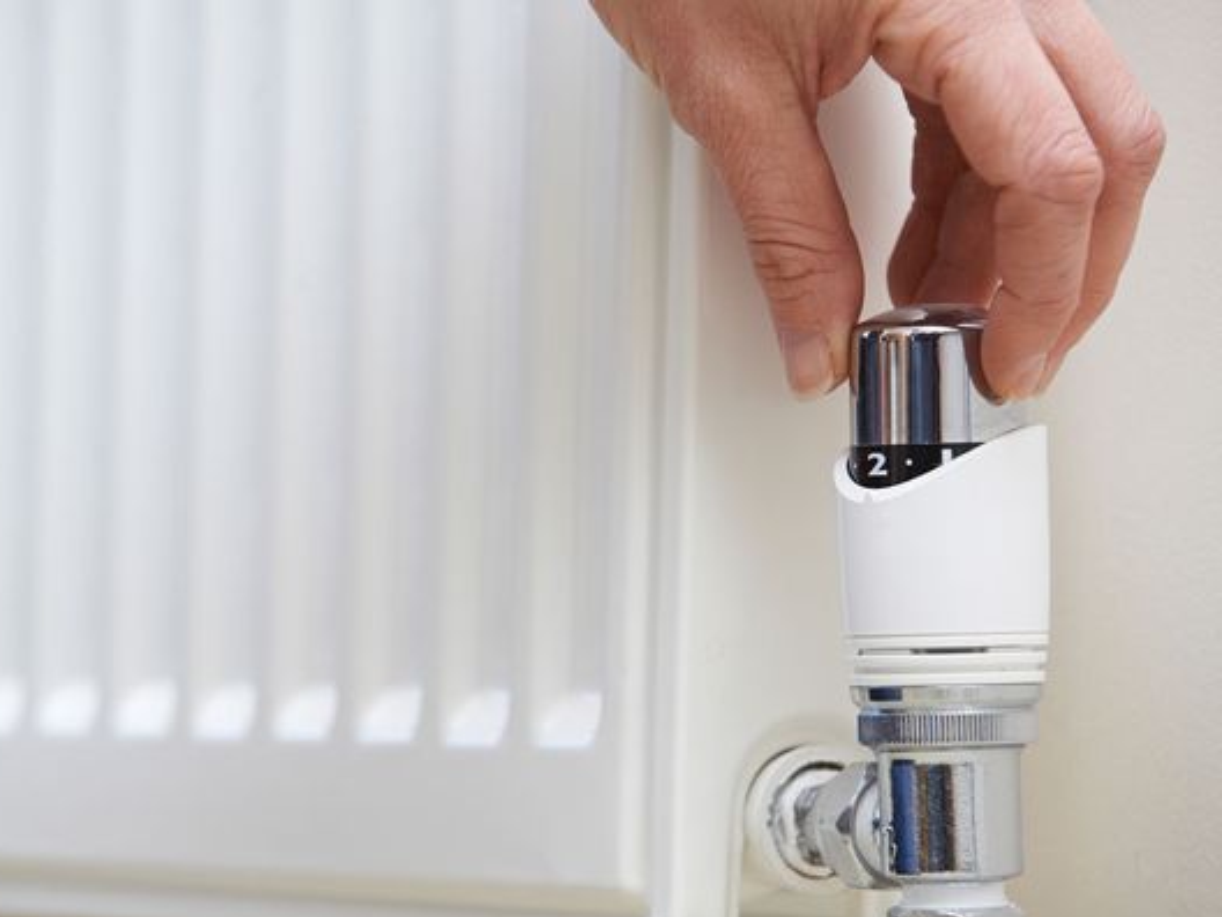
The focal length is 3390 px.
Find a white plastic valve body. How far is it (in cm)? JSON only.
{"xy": [950, 568], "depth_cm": 59.9}
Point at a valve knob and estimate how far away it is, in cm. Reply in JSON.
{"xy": [919, 392], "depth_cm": 61.0}
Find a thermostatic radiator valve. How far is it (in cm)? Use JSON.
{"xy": [926, 654], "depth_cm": 60.2}
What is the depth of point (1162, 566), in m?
0.74
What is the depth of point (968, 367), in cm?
60.9
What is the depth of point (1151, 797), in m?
0.74
